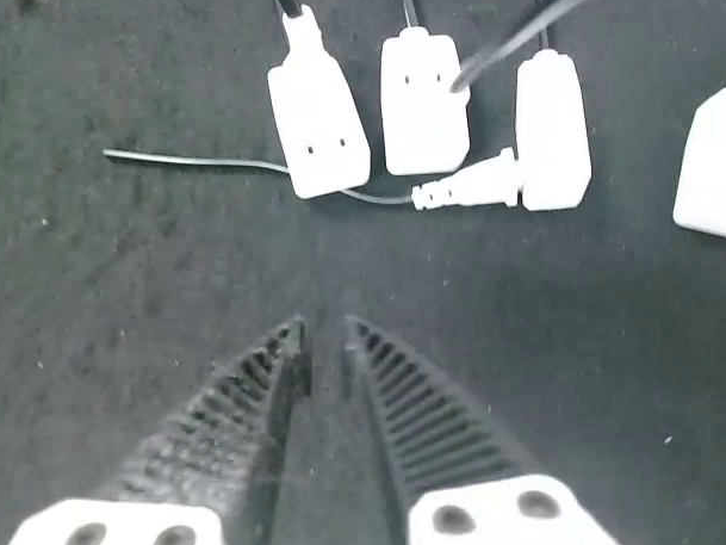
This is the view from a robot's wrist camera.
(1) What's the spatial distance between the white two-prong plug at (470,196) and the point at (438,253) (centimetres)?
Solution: It's about 2.4 cm.
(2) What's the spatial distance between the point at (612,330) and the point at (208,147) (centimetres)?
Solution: It's about 16.8 cm.
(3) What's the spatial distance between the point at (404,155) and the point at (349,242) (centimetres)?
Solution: It's about 3.9 cm.
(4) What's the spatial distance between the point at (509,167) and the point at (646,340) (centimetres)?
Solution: It's about 7.8 cm.
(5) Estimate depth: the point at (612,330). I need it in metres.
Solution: The point at (612,330) sits about 0.194 m away.
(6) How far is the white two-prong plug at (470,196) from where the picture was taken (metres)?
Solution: That's 0.196 m.
